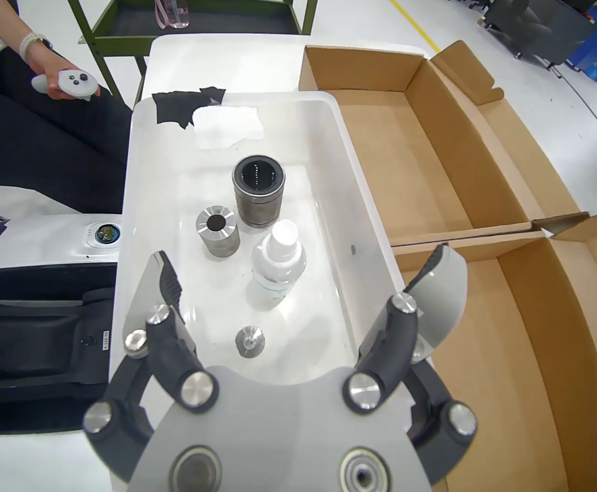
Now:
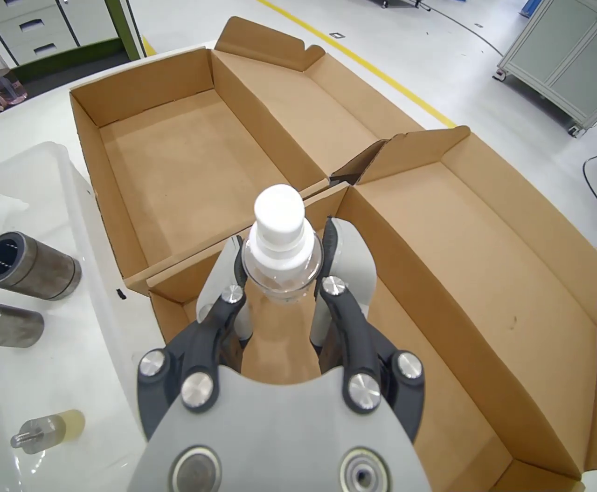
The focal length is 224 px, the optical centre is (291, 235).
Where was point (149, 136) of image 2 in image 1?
[345, 114]
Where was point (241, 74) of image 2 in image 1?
[454, 95]
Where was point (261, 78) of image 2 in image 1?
[464, 103]
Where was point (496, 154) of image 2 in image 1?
out of view
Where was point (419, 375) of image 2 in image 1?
on the gripper
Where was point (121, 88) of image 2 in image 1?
[341, 63]
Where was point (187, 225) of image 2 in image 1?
hidden
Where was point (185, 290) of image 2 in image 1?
hidden
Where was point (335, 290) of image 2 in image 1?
moved
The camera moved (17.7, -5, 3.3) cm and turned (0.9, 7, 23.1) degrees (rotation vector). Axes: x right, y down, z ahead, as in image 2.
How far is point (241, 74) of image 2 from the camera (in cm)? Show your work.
In image 1: (454, 95)
Lens distortion: too large to triangulate
Depth ≈ 31.0 cm
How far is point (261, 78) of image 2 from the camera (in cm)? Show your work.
In image 1: (464, 103)
Lens distortion: too large to triangulate
Depth ≈ 33.0 cm
